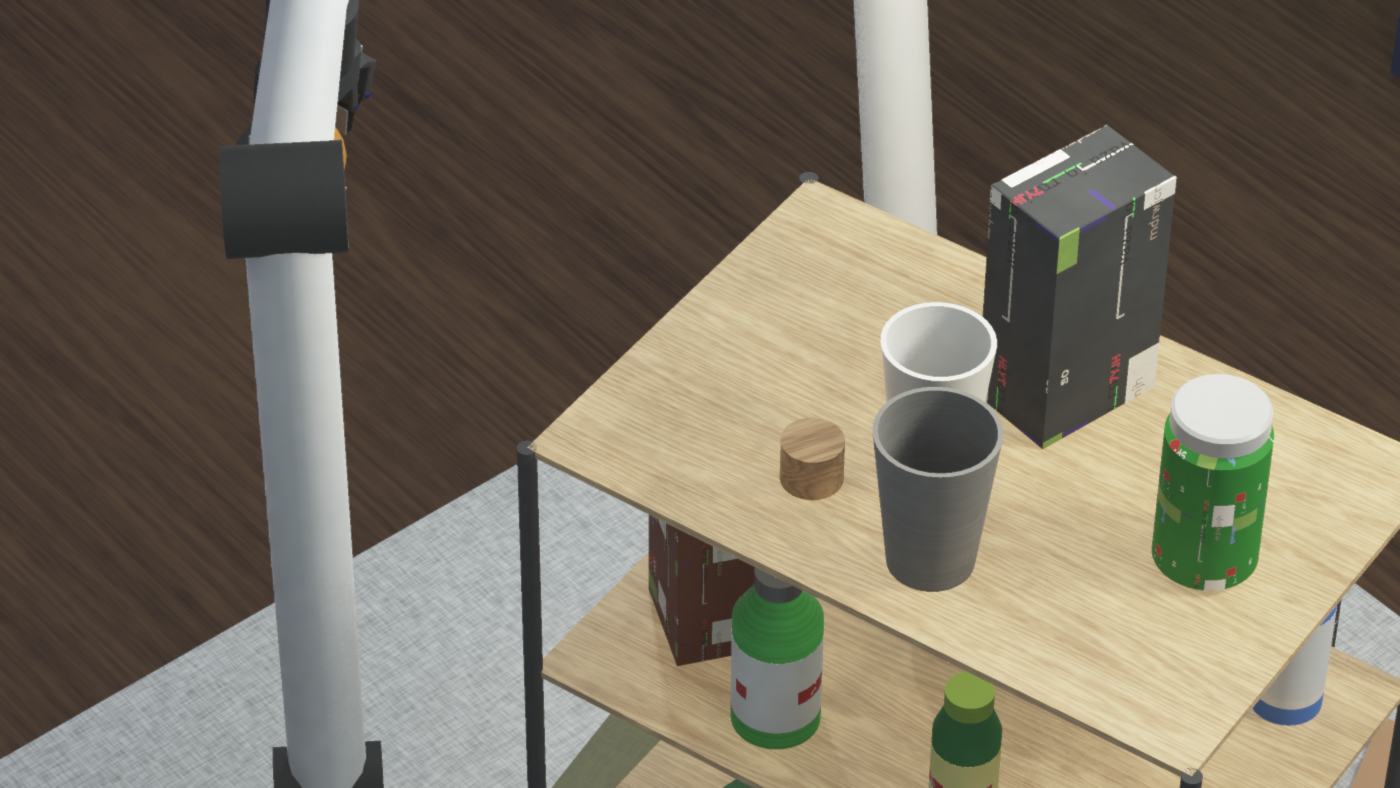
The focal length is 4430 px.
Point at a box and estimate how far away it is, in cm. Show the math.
Position in the image: (1076, 284)
Edges: (1056, 441), (1088, 135)
Apparent size = √((1088 - 1056)² + (441 - 135)²) = 308 px
Real size ≈ 19.0 cm
Distance = focal length × real size / apparent size = 4430 × 19.0 / 308 = 273.3 cm
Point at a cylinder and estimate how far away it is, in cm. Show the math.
Position in the image: (812, 458)
Edges: (812, 418), (812, 499)
Apparent size = 499 - 418 = 81 px
Real size ≈ 4.8 cm
Distance = focal length × real size / apparent size = 4430 × 4.8 / 81 = 262.5 cm
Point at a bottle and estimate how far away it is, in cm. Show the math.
Position in the image: (776, 664)
Edges: (731, 657), (822, 660)
Apparent size = √((822 - 731)² + (660 - 657)²) = 91 px
Real size ≈ 5.6 cm
Distance = focal length × real size / apparent size = 4430 × 5.6 / 91 = 272.6 cm
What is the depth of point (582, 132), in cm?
447.7
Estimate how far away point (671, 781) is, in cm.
298.0
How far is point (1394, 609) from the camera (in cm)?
399.3
